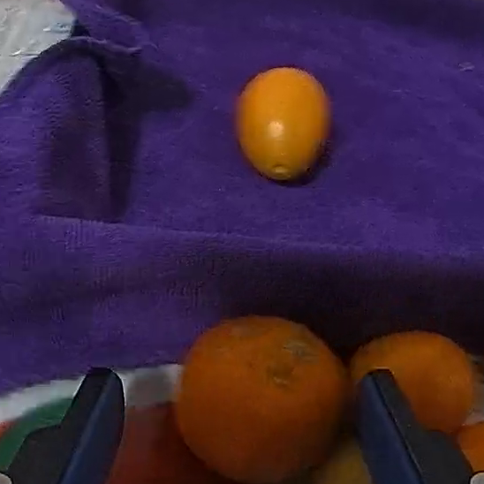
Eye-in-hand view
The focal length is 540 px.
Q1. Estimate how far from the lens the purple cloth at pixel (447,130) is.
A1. 23.2 cm

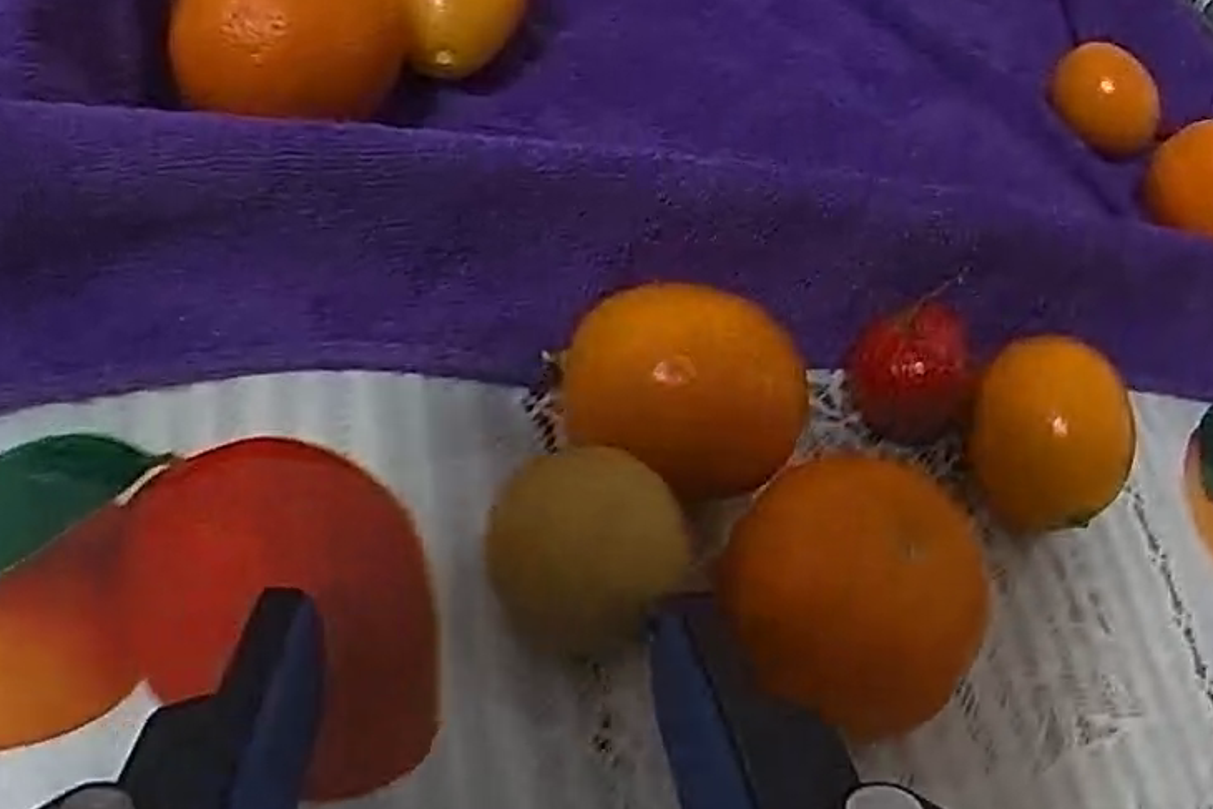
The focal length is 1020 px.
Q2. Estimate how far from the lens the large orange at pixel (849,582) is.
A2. 12.0 cm

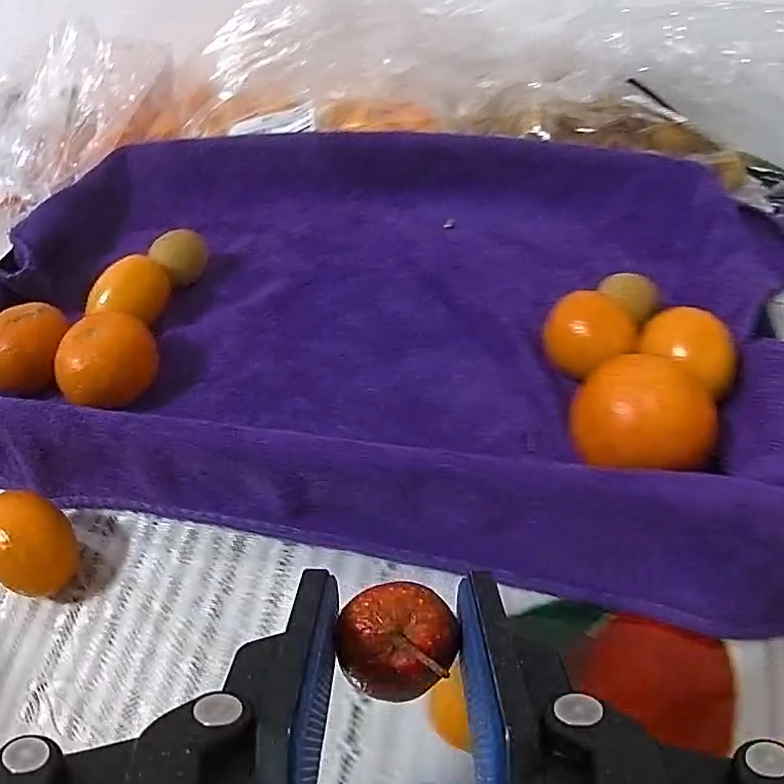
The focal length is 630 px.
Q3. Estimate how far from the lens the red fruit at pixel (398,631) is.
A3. 10.7 cm

